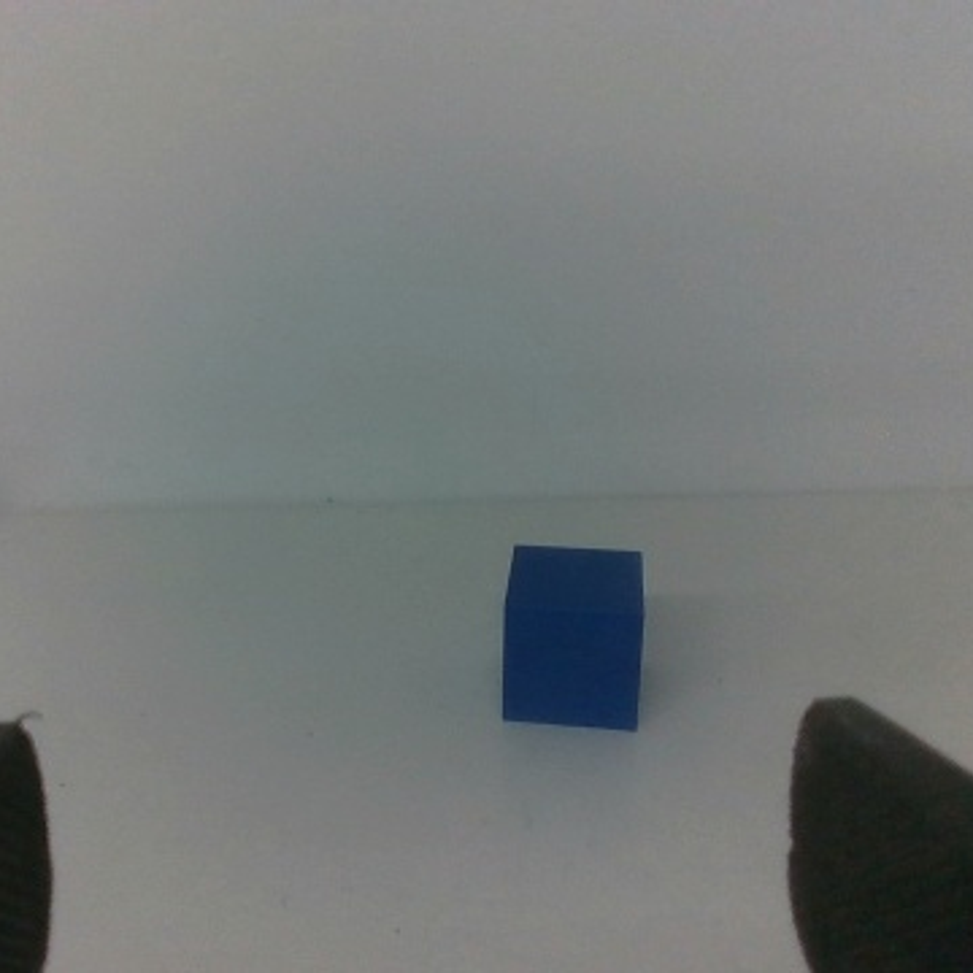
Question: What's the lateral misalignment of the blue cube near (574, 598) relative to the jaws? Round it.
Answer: right 7 cm

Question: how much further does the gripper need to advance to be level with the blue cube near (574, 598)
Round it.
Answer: 30 cm

